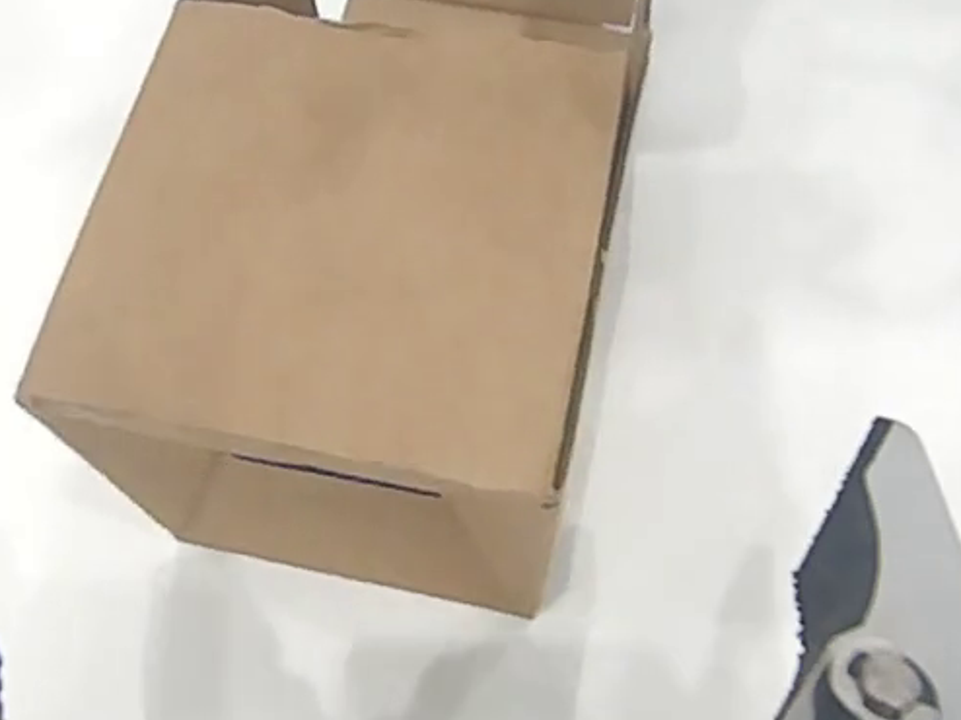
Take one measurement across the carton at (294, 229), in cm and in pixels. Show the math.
Real size ≈ 7.9 cm
Opposite edges: (96, 192), (603, 287)
Size in pixels = √((603 − 96)² + (287 − 192)²) = 516 px
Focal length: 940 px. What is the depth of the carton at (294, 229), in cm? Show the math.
Distance from the camera = focal length × real size / size in pixels = 940 × 7.9 / 516 = 14.4 cm
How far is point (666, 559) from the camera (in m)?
0.193
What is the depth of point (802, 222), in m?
0.224
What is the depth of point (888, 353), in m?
0.208
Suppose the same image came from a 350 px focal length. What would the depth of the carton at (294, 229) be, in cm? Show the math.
Distance from the camera = focal length × real size / size in pixels = 350 × 7.9 / 516 = 5.4 cm
